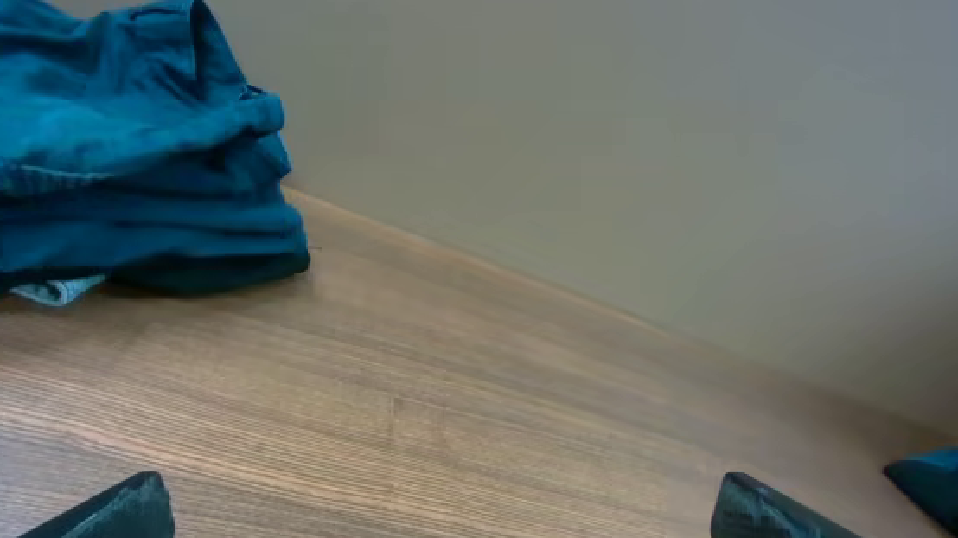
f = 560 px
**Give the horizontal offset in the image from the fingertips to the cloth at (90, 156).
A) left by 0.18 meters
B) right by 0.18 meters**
A)

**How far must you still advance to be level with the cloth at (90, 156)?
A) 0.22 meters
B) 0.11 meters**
A)

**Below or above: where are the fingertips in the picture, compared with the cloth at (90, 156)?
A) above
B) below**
B)

